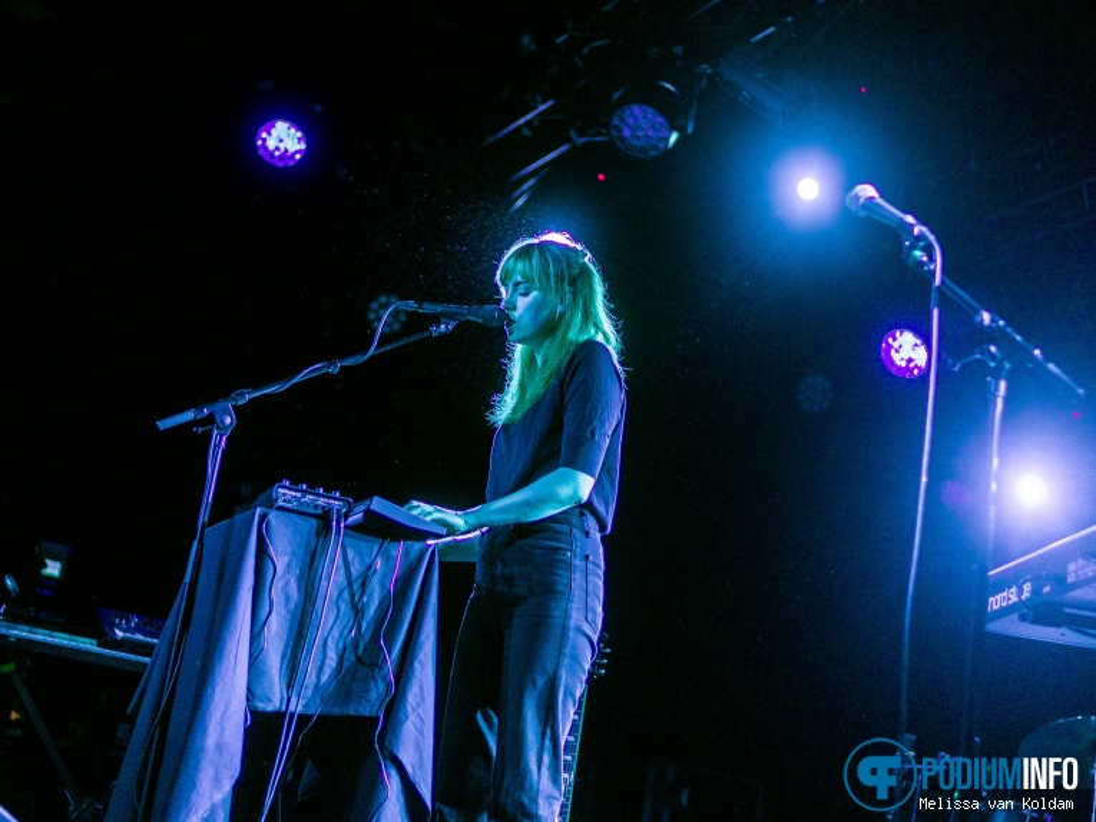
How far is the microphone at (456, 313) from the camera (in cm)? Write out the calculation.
Edges: (395, 304), (507, 317)
Actual span across the view ≈ 36.7 cm
Apparent span = √((507 - 395)² + (317 - 304)²) = 113 px
Focal length ≈ 910 px
Distance = focal length × actual span / apparent span = 910 × 36.7 / 113 = 295.5 cm
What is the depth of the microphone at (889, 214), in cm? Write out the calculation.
Edges: (854, 187), (923, 238)
Actual span across the view ≈ 31.1 cm
Apparent span = √((923 - 854)² + (238 - 187)²) = 86 px
Distance = focal length × actual span / apparent span = 910 × 31.1 / 86 = 329.1 cm
